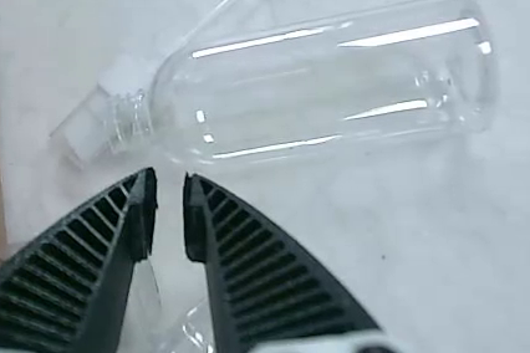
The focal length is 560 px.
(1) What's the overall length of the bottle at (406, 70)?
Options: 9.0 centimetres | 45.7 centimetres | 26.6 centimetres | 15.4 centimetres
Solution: 15.4 centimetres
